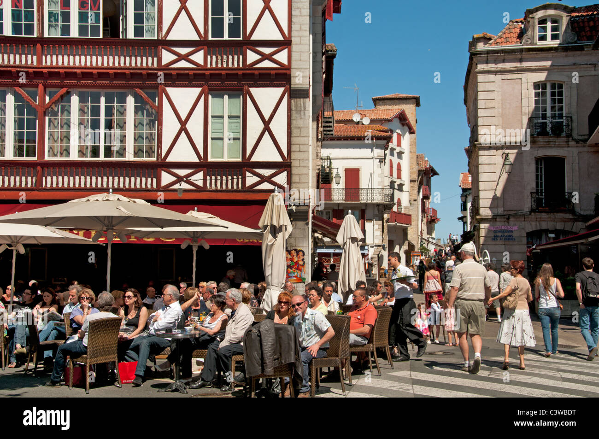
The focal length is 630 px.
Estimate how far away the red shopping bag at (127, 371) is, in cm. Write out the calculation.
Opposite edges: (126, 361), (126, 383)
Physical size ≈ 31.8 cm
Size in pixels = 383 - 361 = 22 px
Distance from the camera = focal length * physical size / size in pixels = 630 * 31.8 / 22 = 910.6 cm
